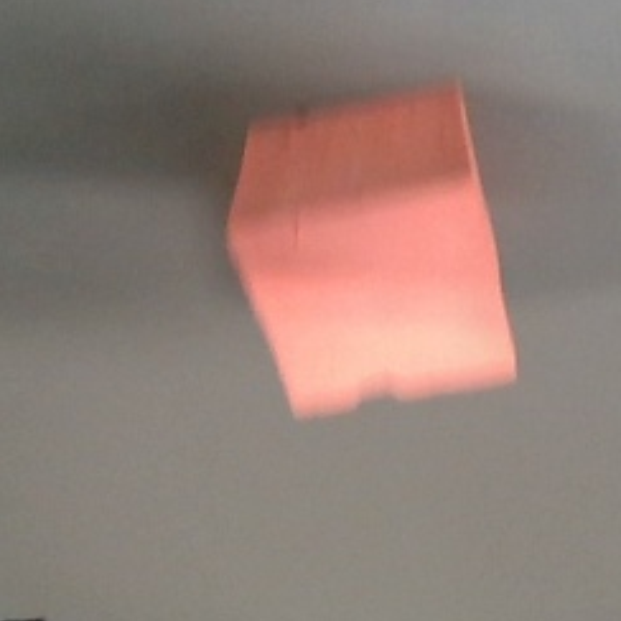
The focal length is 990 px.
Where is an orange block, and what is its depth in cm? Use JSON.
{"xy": [360, 230], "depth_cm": 23.8}
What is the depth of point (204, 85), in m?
0.28
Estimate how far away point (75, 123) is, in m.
0.28
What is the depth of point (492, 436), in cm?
35.0
